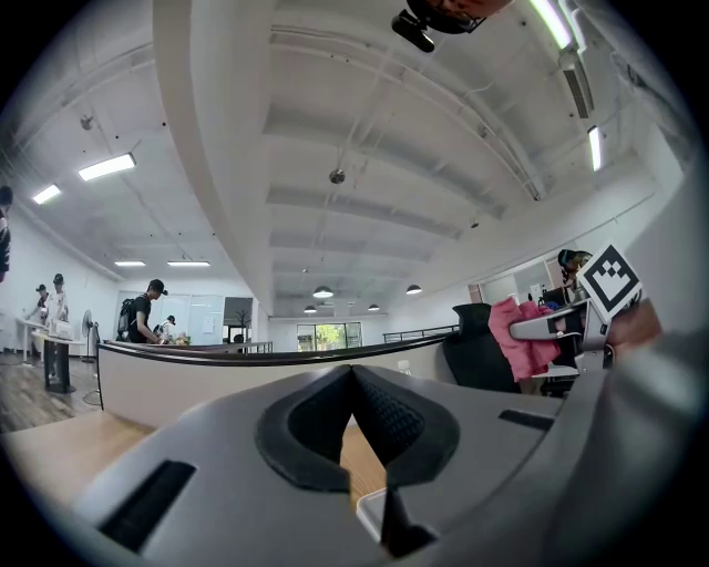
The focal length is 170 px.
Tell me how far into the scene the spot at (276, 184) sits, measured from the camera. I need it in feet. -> about 8.6 feet
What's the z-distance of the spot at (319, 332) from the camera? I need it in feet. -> about 19.1 feet
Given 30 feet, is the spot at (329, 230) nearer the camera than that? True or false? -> true
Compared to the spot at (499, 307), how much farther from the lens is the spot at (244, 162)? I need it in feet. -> about 3.9 feet
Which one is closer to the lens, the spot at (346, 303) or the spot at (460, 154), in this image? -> the spot at (460, 154)
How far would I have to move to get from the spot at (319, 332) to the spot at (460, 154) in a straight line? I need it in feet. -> about 20.3 feet
